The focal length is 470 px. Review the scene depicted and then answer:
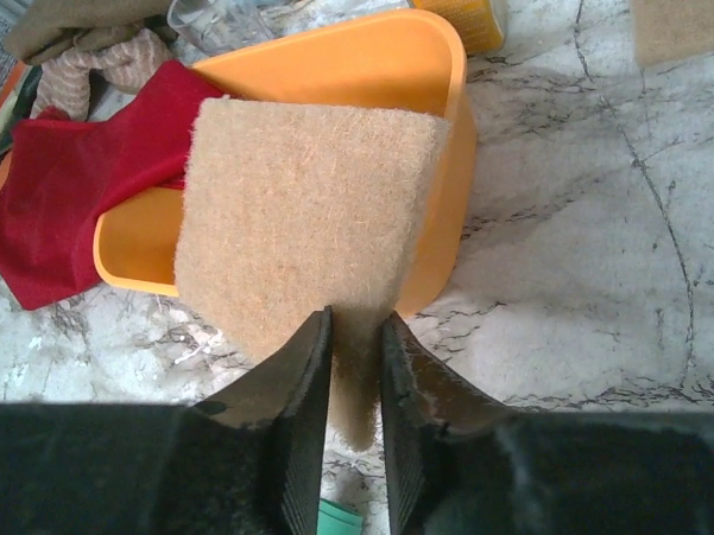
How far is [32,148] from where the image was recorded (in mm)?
493

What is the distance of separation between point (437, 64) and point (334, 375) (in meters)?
0.18

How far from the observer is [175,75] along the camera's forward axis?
0.31m

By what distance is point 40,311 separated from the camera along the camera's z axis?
17.34 inches

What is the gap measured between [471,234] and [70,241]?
362 millimetres

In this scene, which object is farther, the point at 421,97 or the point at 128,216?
the point at 128,216

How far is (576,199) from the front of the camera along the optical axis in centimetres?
22.6

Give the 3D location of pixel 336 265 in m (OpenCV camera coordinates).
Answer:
(-0.006, -0.001, 0.146)

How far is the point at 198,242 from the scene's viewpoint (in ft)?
0.69

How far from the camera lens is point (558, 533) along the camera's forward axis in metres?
0.03

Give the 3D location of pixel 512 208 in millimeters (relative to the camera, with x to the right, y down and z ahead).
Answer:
(81, -31, 241)

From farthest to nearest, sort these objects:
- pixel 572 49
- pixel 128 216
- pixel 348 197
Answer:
pixel 128 216 > pixel 572 49 > pixel 348 197

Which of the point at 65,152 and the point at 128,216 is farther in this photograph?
the point at 65,152

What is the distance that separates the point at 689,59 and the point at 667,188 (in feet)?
0.23

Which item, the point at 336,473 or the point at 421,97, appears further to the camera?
the point at 421,97

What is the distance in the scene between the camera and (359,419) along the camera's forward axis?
0.14 metres

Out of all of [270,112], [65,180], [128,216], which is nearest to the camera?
[270,112]

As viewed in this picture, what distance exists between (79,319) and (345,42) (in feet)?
1.06

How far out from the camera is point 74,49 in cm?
47.0

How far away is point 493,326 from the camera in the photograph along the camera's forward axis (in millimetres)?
225

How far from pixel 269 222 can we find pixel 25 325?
404 millimetres

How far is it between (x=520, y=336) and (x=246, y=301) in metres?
0.13

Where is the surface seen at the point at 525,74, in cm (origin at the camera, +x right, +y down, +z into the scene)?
(9.7, -11.1, 26.5)
